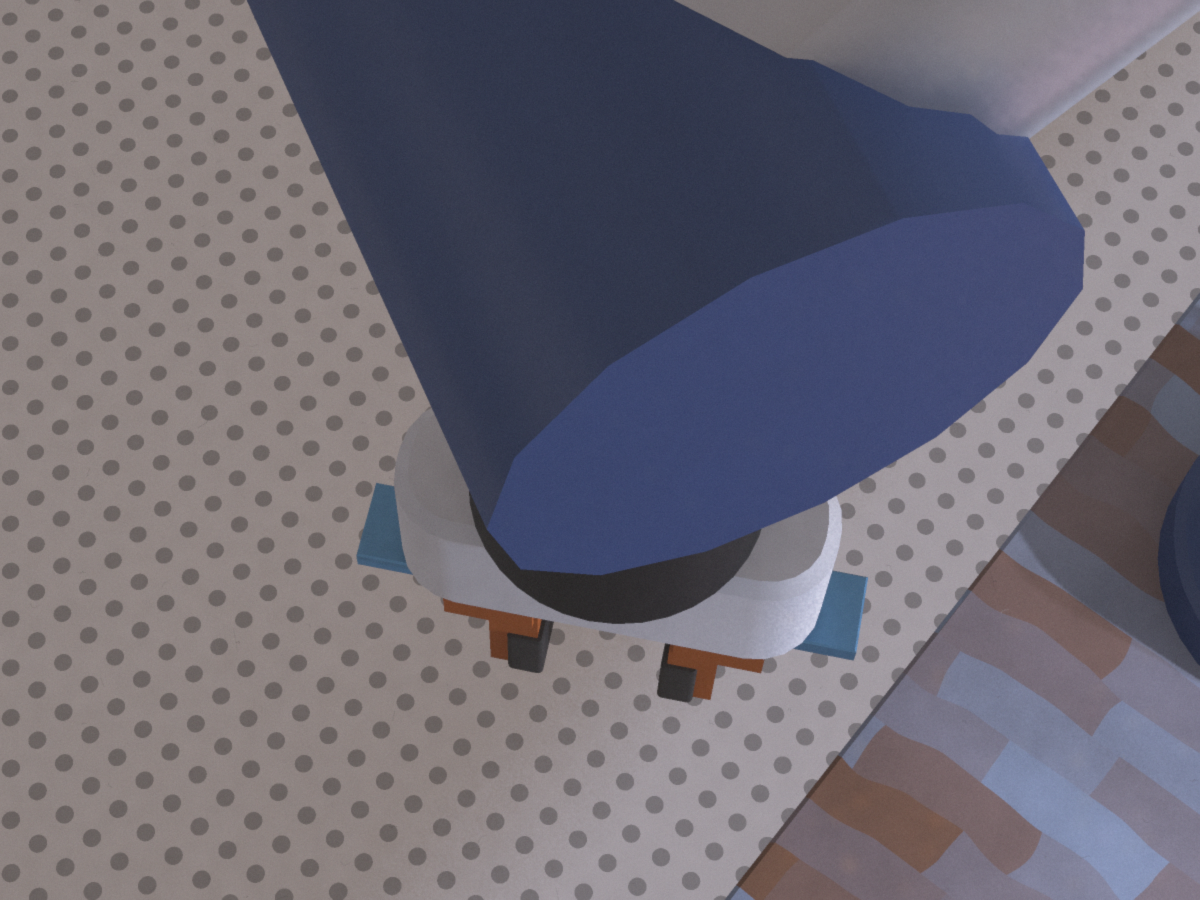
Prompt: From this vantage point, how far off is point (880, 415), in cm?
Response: 36.6

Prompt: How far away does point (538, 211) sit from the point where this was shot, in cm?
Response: 31.2

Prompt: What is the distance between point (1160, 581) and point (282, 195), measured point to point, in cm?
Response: 126.6

